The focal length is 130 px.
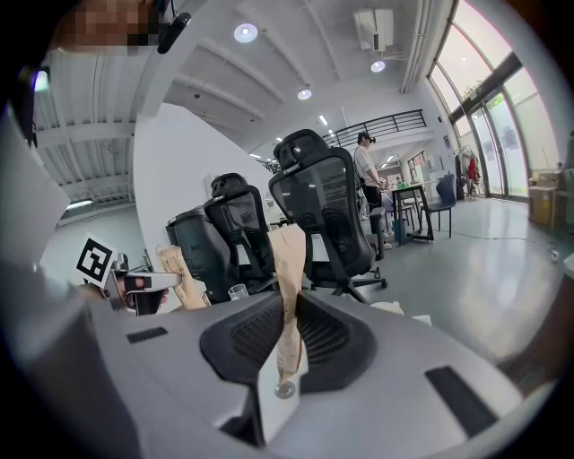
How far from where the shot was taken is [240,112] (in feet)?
15.37

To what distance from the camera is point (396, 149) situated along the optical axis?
4.25 m

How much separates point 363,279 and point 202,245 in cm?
136.9

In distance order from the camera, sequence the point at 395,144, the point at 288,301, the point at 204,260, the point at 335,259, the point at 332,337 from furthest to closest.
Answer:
the point at 395,144 > the point at 204,260 > the point at 335,259 > the point at 288,301 > the point at 332,337

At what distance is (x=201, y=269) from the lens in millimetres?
1085

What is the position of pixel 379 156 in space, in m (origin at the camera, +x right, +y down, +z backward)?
(3.883, -3.081, -4.888)

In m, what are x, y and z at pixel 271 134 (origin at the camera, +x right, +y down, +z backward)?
(-0.889, -4.262, -5.527)

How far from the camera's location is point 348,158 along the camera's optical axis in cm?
50.4

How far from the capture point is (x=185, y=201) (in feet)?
6.70

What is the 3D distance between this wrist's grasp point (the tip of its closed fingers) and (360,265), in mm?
655

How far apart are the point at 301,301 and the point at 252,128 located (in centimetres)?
744.7

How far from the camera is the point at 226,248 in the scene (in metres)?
1.16

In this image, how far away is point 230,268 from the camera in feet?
3.56

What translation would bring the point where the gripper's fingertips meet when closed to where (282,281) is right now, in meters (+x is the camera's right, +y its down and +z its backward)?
(0.001, -0.010, 0.006)

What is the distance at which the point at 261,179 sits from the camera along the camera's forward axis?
412.3 cm

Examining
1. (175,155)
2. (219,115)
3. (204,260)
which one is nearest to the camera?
(204,260)

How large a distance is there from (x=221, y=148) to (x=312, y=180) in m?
3.53

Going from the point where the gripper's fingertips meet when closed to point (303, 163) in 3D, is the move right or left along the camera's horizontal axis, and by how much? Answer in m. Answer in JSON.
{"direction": "right", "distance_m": 0.068}

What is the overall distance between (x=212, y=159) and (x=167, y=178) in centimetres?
121.5

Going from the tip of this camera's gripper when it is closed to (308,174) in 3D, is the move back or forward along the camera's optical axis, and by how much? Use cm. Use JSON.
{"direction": "forward", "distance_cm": 52.4}

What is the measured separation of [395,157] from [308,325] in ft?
23.25

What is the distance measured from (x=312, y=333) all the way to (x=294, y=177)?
0.68m

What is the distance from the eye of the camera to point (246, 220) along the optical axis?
3.066 feet

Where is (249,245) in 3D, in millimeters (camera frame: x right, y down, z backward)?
(-302, 134, -974)

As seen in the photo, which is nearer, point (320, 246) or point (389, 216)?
point (320, 246)

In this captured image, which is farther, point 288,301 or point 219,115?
point 219,115

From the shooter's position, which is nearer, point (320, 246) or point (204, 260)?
point (320, 246)
